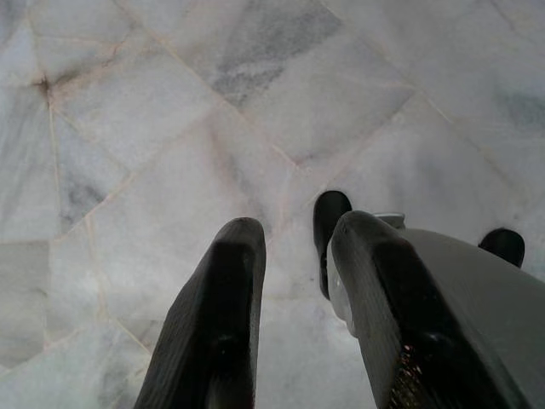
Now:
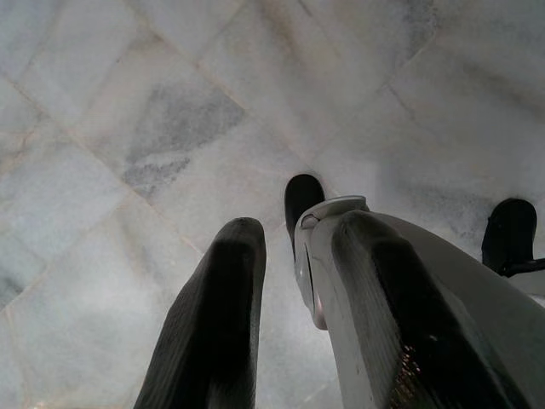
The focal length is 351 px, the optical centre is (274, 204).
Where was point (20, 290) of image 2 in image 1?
[101, 198]
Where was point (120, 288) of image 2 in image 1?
[204, 197]
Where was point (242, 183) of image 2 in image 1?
[335, 92]
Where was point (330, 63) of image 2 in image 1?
out of view
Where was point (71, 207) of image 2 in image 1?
[159, 115]
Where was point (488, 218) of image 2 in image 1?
out of view
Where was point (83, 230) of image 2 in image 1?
[169, 138]
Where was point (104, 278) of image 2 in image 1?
[188, 187]
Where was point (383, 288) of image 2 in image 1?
on the gripper
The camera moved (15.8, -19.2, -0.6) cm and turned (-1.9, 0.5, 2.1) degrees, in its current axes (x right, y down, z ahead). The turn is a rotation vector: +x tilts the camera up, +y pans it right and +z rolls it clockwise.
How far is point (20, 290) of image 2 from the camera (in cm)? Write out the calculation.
Same point in image 1: (101, 198)
Lens distortion: small
With the camera's turn undone = (101, 198) rotated by (1.9, -0.5, -2.1) degrees = (97, 193)
Disparity in y = 193 − 290 = -97 px
Pixels from centre = 193 − 204 = -11 px
Depth = (focal length × move down − pixels from centre × move ahead) ÷ disparity = (351 × (-19.2) − (-11) × (-0.6)) ÷ (-97) = (-6739.2 − 6.6) ÷ (-97) = -6745.8 ÷ (-97) = 69.5 cm
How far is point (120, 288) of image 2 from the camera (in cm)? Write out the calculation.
Same point in image 1: (204, 197)
Lens distortion: small
With the camera's turn undone = (204, 197) rotated by (1.9, -0.5, -2.1) degrees = (200, 188)
Disparity in y = 188 − 288 = -100 px
Pixels from centre = 188 − 204 = -16 px
Depth = (focal length × move down − pixels from centre × move ahead) ÷ disparity = (351 × (-19.2) − (-16) × (-0.6)) ÷ (-100) = (-6739.2 − 9.6) ÷ (-100) = -6748.8 ÷ (-100) = 67.5 cm
